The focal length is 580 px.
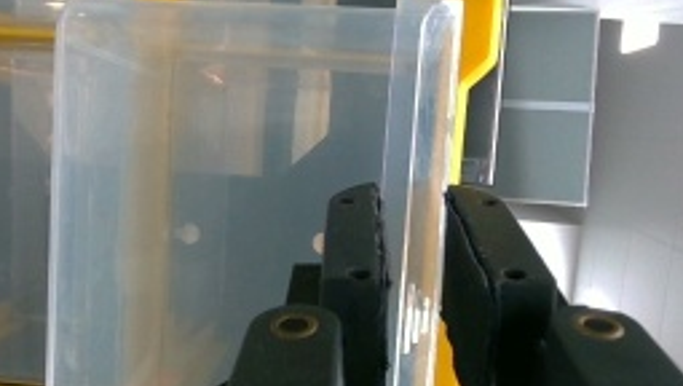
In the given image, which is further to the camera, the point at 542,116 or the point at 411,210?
the point at 542,116

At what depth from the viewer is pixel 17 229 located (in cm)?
19.8

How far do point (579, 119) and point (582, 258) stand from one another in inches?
39.23

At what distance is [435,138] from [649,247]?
2.547m

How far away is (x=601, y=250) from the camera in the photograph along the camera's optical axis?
101.15 inches

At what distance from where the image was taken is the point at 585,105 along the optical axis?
1.928 m

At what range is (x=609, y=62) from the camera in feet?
7.888

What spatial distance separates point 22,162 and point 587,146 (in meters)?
1.986

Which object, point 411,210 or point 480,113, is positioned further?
point 480,113

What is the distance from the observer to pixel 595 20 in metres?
1.921

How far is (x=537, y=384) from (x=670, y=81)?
2.416 meters

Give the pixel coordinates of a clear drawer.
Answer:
[226,199]

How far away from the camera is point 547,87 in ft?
6.320

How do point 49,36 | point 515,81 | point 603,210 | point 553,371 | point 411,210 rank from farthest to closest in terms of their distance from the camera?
point 603,210 > point 515,81 > point 49,36 > point 411,210 > point 553,371

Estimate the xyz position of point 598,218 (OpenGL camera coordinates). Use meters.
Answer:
(1.153, -0.115, -2.561)

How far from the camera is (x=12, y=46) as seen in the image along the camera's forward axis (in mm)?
193

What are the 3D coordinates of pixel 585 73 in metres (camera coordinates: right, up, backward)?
(0.819, 0.400, -1.924)

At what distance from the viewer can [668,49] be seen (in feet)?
6.947
